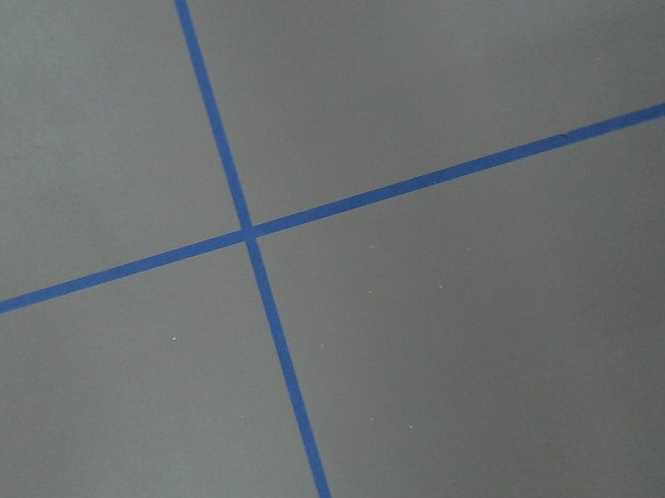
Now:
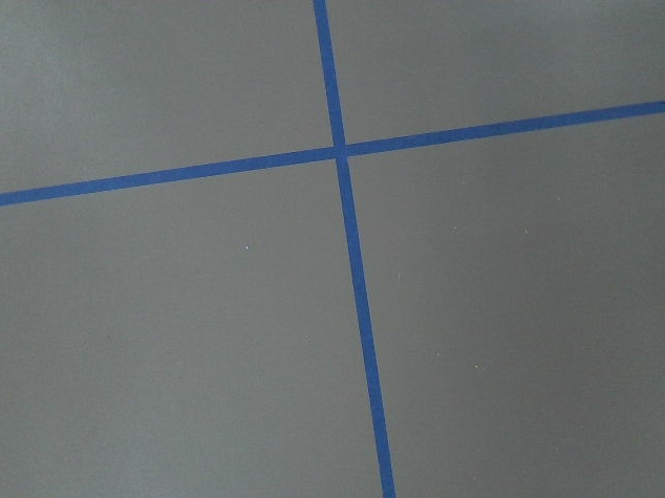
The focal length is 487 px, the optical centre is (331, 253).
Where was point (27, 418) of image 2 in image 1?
out of view
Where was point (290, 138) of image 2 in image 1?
[199, 228]
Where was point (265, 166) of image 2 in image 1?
[179, 257]
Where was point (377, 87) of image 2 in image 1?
[275, 166]
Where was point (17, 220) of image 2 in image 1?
out of view
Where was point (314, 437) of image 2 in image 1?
out of view
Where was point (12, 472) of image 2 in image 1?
out of view
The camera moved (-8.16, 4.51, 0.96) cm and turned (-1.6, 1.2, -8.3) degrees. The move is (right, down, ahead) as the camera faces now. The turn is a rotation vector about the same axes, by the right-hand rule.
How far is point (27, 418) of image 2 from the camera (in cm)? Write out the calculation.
Same point in image 1: out of view, so can't triangulate
Depth by eye ≈ 40.2 cm
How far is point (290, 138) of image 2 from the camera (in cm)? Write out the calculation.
Same point in image 1: (199, 228)
Lens distortion: small
Corrected for the turn = (199, 228) rotated by (1.6, -1.2, 8.3) degrees = (194, 194)
Parallax in x = 194 − 290 = -96 px
Pixels from centre = 194 − 331 = -137 px
Depth = (focal length × move right − pixels from centre × move ahead) ÷ parallax = (487 × (-8.16) − (-137) × 0.96) ÷ (-96) = (-3973.92 − (-131.52)) ÷ (-96) = -3842.4 ÷ (-96) = 40.0 cm
